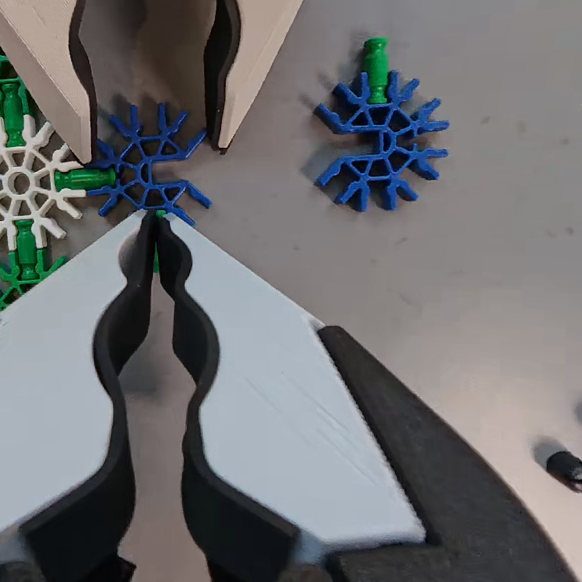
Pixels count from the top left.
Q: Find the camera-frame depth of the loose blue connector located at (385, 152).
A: 16.0 centimetres
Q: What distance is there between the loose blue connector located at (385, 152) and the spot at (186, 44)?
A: 6.3 centimetres
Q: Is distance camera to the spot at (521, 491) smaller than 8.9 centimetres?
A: no
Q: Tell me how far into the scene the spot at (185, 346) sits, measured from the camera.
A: 10.6 centimetres
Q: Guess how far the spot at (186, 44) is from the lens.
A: 15.1 centimetres
